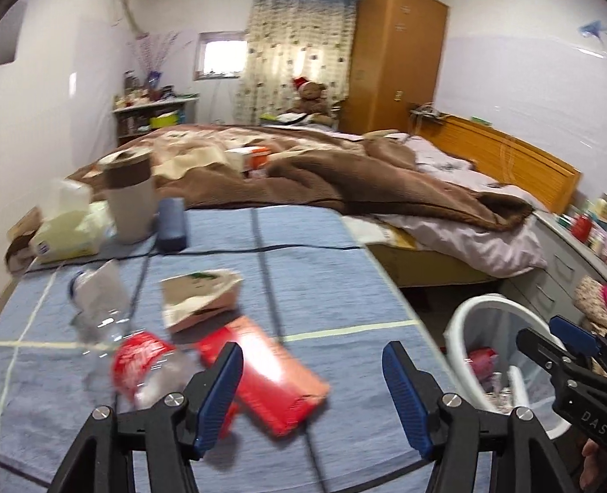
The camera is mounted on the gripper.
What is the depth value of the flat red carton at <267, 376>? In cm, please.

19.4cm

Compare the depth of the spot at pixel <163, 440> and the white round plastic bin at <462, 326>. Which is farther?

the white round plastic bin at <462, 326>

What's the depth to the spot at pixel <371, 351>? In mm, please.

243mm

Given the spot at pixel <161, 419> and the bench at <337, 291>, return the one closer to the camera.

the spot at pixel <161, 419>

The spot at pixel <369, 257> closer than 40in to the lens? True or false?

true

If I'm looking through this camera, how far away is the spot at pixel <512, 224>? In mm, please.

744mm

